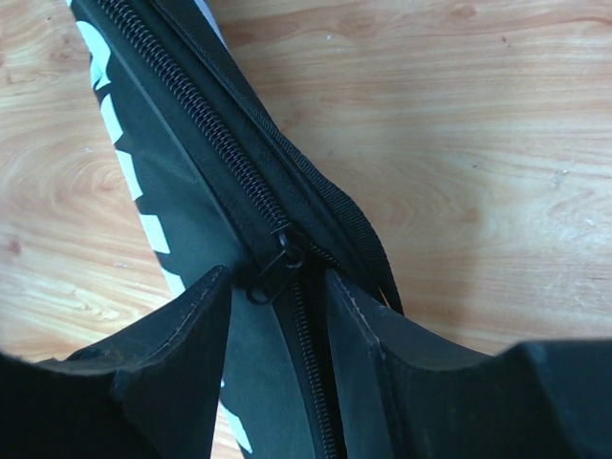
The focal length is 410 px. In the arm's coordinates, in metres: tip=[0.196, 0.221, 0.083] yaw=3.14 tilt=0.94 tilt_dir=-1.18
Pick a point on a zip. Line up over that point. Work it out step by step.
Zip: at (277, 274)
Spot straight below the gripper: (267, 276)
Gap right in the picture ≈ 0.007 m
Gap up in the picture ≈ 0.001 m
Picture right, in the arm's axes = (cos(yaw), sin(yaw)) = (cos(3.14), sin(3.14)) = (-1.000, 0.002)
Picture up, in the arm's axes = (-sin(yaw), cos(yaw)) = (-0.002, -1.000)
Move = gap right · picture right + gap up · picture up = 0.007 · (-1.000, 0.002) + 0.001 · (-0.002, -1.000) = (-0.007, -0.001) m
Goal = tip + move = (0.196, 0.221) + (-0.007, -0.001) = (0.189, 0.220) m
Length of the move = √((-0.007)² + (-0.001)²) = 0.007 m
Lined up already (within 0.02 m)? 0.007 < 0.02, so yes
